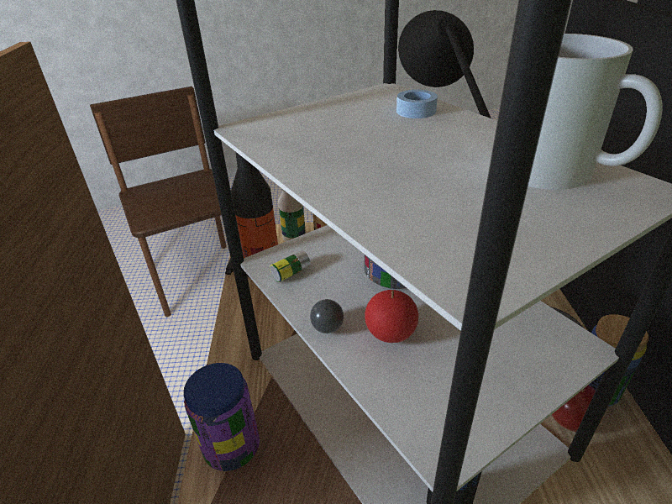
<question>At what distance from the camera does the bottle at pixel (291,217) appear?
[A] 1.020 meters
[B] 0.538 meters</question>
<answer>[A]</answer>
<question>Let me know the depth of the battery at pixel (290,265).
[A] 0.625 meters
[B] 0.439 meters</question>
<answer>[A]</answer>
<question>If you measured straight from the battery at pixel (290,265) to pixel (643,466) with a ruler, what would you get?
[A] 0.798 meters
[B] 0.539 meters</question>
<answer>[B]</answer>
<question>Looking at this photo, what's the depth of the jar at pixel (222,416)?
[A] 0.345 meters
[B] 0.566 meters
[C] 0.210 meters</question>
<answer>[B]</answer>
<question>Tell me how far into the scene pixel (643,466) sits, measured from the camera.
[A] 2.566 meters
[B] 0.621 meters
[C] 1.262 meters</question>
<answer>[B]</answer>
